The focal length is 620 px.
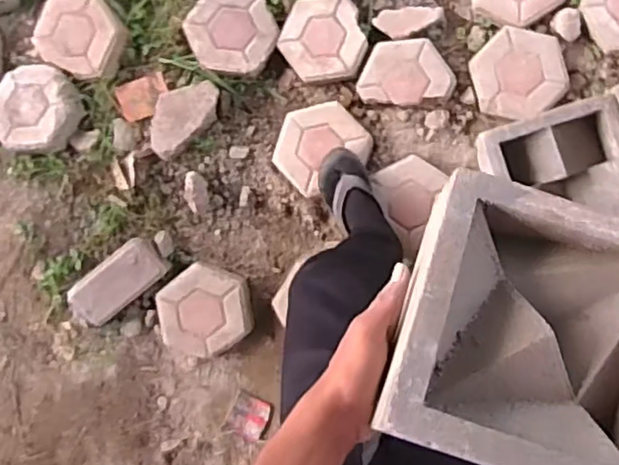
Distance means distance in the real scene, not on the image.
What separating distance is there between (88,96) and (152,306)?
50.0 centimetres

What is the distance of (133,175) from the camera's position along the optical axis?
1.469m

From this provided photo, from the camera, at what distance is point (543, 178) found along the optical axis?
2.904 feet

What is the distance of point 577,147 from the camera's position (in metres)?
0.871

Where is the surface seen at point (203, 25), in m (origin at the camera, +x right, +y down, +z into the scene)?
(-0.233, -0.477, 1.416)

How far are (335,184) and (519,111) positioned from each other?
43.5cm

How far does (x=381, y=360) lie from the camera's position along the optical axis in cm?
48.4

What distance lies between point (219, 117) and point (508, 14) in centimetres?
69.6

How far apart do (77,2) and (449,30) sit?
2.813 feet

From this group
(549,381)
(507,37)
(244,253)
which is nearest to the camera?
(549,381)

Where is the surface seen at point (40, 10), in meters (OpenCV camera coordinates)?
(-0.623, -0.529, 1.503)

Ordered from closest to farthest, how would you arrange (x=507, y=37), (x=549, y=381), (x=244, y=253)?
(x=549, y=381) < (x=507, y=37) < (x=244, y=253)

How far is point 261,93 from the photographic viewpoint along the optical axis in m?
1.459

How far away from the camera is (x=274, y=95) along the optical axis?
4.793 ft

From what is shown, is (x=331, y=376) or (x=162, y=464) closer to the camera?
(x=331, y=376)

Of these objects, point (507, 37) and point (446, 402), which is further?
point (507, 37)

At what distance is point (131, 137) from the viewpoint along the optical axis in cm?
147.8

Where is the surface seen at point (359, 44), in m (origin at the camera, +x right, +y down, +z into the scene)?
(0.121, -0.434, 1.384)

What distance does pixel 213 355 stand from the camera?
1.480 m

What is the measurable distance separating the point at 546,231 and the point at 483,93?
3.101 feet

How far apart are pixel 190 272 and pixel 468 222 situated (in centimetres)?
106.6

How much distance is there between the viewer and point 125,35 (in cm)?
144.0
